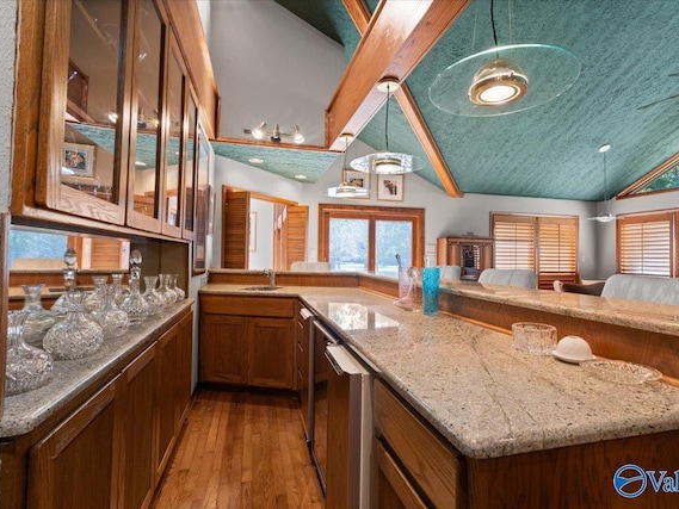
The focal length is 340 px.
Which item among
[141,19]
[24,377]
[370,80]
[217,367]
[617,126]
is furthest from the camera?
[617,126]

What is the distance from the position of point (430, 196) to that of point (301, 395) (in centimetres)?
505

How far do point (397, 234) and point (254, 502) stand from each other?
17.3 ft

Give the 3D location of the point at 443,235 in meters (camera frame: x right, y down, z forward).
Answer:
(2.04, -0.37, 6.46)

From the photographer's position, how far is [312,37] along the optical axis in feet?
13.6

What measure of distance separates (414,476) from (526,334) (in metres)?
0.61

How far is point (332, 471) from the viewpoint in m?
1.31

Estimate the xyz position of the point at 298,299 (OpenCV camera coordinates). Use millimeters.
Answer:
(-333, 382, 2831)

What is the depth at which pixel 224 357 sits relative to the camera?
2925 millimetres

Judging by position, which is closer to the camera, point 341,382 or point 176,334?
point 341,382

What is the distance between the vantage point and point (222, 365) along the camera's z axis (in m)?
2.93

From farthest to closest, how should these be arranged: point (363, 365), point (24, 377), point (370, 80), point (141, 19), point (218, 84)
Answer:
point (218, 84) → point (370, 80) → point (141, 19) → point (363, 365) → point (24, 377)

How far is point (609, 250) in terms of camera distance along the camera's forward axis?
23.2 ft

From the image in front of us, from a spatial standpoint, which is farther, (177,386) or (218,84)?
(218,84)

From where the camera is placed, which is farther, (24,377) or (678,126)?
(678,126)

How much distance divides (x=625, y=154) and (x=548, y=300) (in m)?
6.32

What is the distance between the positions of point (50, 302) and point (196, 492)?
1.14 metres

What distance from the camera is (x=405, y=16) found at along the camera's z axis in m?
1.94

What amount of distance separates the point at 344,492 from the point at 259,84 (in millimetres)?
4059

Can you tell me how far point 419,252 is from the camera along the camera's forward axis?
6.37 meters

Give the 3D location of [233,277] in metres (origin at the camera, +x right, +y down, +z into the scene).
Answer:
(-1.11, 0.24, 3.60)

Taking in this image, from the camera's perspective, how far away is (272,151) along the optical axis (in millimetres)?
3733

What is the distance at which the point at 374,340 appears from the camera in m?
1.21
